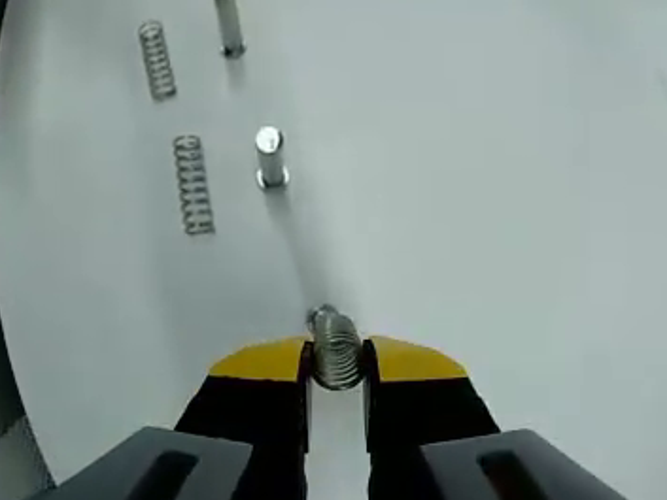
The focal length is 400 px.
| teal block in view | no |
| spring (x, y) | (335, 344) |
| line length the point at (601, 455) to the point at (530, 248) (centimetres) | 17.5 |
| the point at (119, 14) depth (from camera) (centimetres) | 21.0 |
